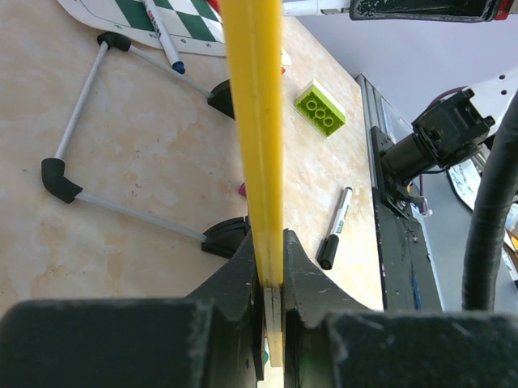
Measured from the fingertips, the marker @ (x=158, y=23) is 26.2 cm away.
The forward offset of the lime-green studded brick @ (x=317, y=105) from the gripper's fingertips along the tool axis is 30.6 cm.
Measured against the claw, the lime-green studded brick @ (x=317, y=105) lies right.
